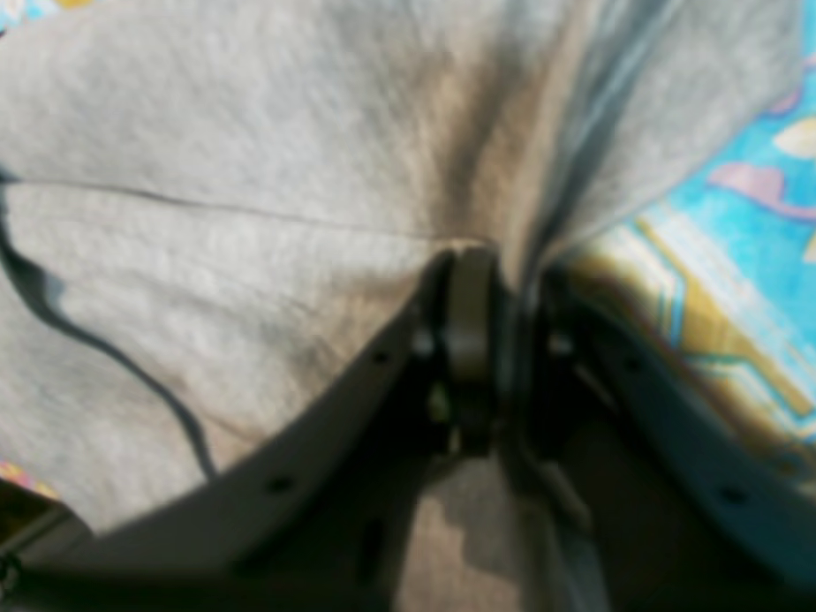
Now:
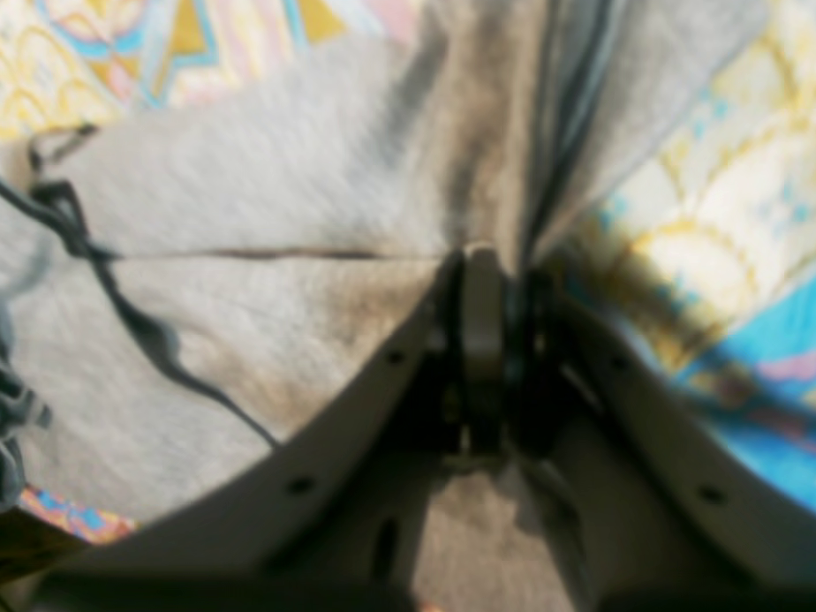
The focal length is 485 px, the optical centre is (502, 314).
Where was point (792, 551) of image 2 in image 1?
on the gripper
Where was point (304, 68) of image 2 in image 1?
out of view
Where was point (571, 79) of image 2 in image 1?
moved
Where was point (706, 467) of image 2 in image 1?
on the gripper
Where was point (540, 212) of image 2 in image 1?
moved
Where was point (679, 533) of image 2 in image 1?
on the gripper
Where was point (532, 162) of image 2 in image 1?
moved
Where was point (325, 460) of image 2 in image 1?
on the gripper
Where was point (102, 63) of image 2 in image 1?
out of view
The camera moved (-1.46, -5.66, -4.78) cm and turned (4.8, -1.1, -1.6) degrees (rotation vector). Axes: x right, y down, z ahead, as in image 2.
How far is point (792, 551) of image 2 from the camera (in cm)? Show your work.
Match in image 1: it moves with the camera, so can't triangulate
Depth ≈ 5.0 cm
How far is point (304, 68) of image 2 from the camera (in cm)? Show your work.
Match in image 1: out of view, so can't triangulate
Depth ≈ 12.6 cm
